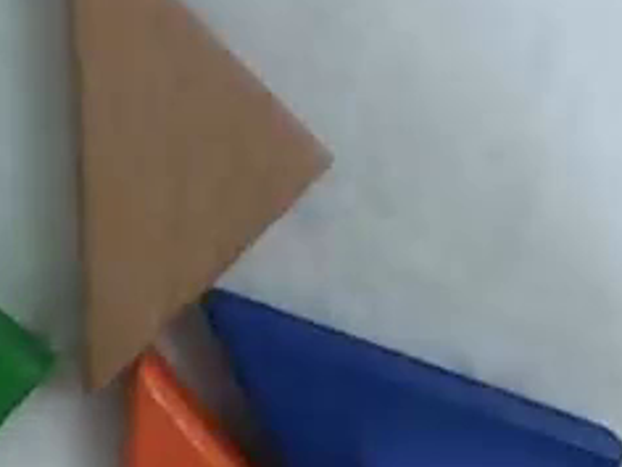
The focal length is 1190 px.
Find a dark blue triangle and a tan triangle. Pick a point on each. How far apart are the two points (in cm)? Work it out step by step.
Dark blue triangle: pixel (401, 452), depth ≈ 12.6 cm
Tan triangle: pixel (191, 151), depth ≈ 11.5 cm
Offset in the image plane ≈ 3.6 cm
Depth offset = 12.6 − 11.5 = 1.1 cm
Distance = √(offset in the image plane² + depth offset²) = √(3.6² + 1.1²) = 3.8 cm
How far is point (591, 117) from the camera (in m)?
0.13
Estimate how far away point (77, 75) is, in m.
0.11
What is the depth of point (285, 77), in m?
0.12
